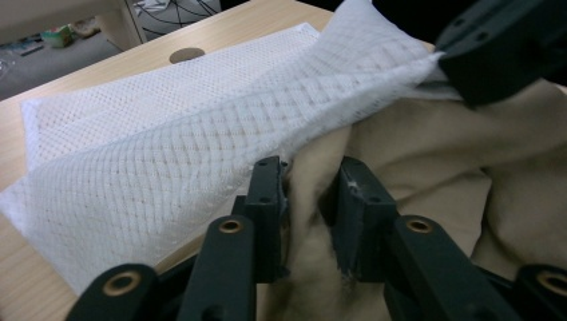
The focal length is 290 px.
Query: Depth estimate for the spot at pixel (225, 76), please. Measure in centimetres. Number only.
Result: 35.7
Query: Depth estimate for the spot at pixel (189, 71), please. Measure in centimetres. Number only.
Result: 36.9
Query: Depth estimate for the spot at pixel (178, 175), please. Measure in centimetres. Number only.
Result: 14.8
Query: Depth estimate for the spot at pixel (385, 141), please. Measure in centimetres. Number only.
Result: 9.9
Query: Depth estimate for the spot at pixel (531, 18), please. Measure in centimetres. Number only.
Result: 8.5
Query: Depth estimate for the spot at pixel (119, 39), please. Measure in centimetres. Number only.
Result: 153.5
